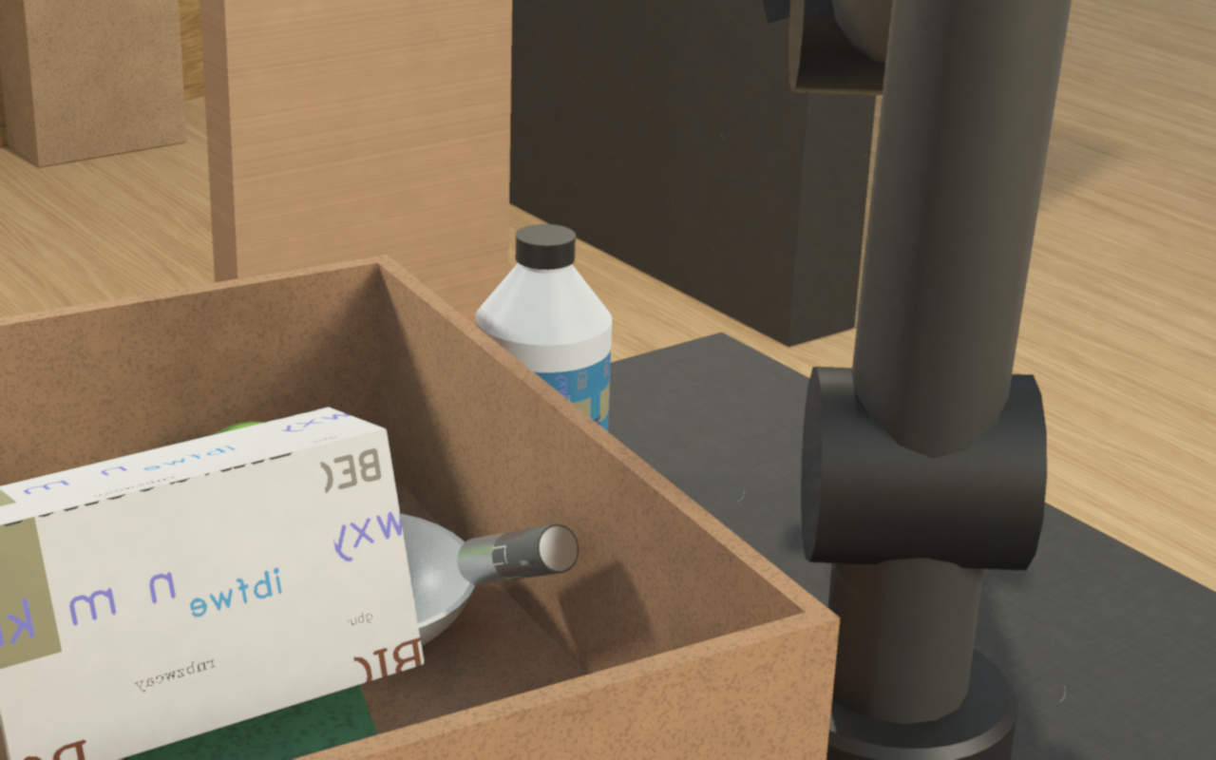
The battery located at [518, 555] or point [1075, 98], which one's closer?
The battery located at [518, 555] is nearer.
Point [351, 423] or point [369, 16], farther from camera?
Point [369, 16].
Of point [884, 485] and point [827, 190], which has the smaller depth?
point [884, 485]
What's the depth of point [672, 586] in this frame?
The depth is 800 mm.
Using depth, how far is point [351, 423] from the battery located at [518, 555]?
That's roughly 99 mm.
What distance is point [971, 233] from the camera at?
700 mm from the camera.
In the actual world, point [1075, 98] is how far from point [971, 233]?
approx 3533 mm
